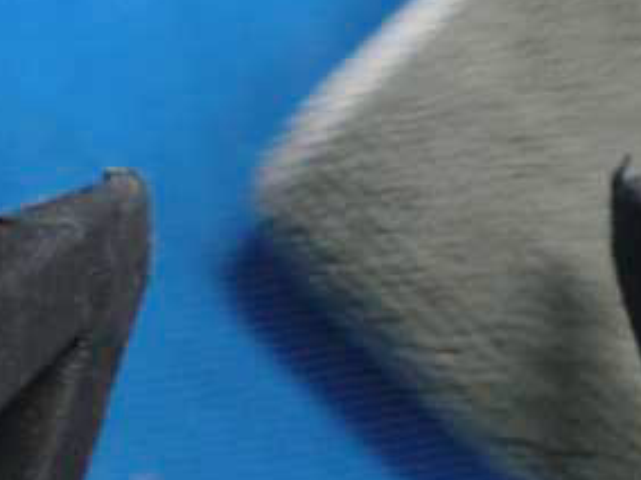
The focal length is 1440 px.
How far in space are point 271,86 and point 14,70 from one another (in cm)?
3.3

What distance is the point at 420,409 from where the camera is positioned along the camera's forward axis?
0.172 m

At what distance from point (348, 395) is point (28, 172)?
4.8 cm

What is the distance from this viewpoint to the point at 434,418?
171 millimetres

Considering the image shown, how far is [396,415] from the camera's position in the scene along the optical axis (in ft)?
0.561

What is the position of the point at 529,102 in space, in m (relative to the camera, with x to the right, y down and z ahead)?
(0.025, -0.017, 0.174)

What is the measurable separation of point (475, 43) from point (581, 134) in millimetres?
17

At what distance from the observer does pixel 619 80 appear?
175 mm

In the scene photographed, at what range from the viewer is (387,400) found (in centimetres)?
17.2

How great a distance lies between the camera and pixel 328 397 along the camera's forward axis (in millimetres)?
172

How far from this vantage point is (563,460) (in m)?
0.161

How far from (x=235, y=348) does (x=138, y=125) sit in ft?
0.102

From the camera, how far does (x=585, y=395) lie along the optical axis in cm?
16.3

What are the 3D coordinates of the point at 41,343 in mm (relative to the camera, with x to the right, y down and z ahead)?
(-23, 8, 119)

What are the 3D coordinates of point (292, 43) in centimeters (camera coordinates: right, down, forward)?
(-0.4, -2.5, 18.5)

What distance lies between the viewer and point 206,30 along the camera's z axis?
18.5cm
